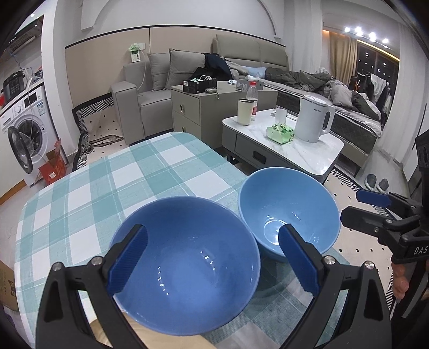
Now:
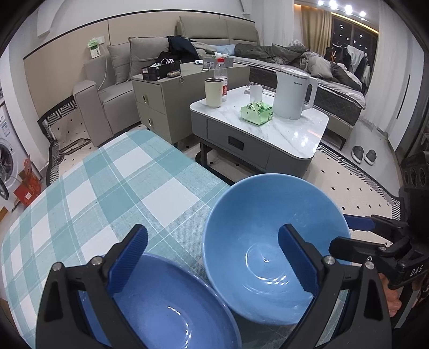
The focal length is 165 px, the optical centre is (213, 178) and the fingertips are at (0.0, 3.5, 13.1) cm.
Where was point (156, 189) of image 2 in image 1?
[197, 175]
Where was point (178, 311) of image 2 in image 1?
[207, 255]
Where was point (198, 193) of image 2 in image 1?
[229, 182]
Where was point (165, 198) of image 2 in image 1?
[204, 183]
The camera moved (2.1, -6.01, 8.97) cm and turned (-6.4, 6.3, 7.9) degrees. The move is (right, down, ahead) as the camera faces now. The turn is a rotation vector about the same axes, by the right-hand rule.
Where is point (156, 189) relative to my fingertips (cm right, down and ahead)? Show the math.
Match in image 1: (197, 175)
Lens distortion: small
Without the rotation = (197, 175) rotated by (6.4, -6.3, -7.9) degrees = (177, 160)
Disparity in y = 160 − 189 = -29 px
Pixels from centre = 160 − 178 = -18 px
Depth = (focal length × move down − pixels from centre × move ahead) / disparity = (165 × (-6.01) − (-18) × 8.97) / (-29) = (-991.65 − (-161.46)) / (-29) = -830.19 / (-29) = 28.6 cm
Right of the camera ≈ -10.4 cm
Down from the camera ≈ 2.0 cm
Offset = (right, down, depth) − fingertips = (-10.4, 2.0, 28.6) − (0.0, 3.5, 13.1) = (-10.4, -1.5, 15.5) cm
Would the fingertips close on that exact spot? no
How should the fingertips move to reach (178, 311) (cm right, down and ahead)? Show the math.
Match in image 1: (207, 255)
Lens distortion: too large to triangulate
Depth ≈ 13.8 cm
Right of the camera ≈ -3.9 cm
Down from the camera ≈ 15.0 cm
Offset = (right, down, depth) − fingertips = (-3.9, 15.0, 13.8) − (0.0, 3.5, 13.1) = (-3.9, 11.5, 0.7) cm
Would the fingertips close on that exact spot? no
